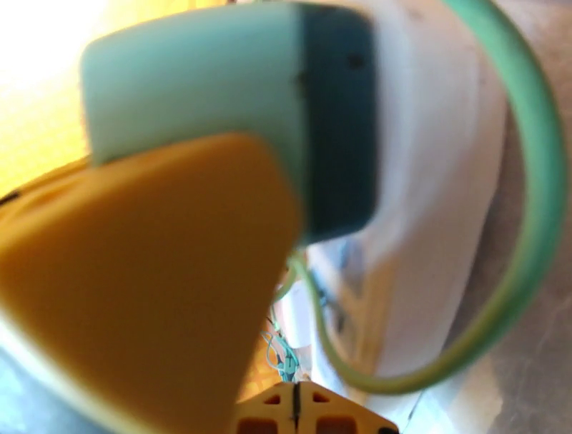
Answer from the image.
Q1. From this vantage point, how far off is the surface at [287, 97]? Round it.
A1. 0.04 metres

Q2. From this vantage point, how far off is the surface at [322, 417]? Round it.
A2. 0.07 metres

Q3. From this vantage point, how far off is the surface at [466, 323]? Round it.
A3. 0.07 metres

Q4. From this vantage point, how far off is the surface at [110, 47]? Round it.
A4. 0.03 metres

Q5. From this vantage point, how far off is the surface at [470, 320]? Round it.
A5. 0.07 metres

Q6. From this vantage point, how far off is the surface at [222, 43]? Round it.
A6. 0.03 metres

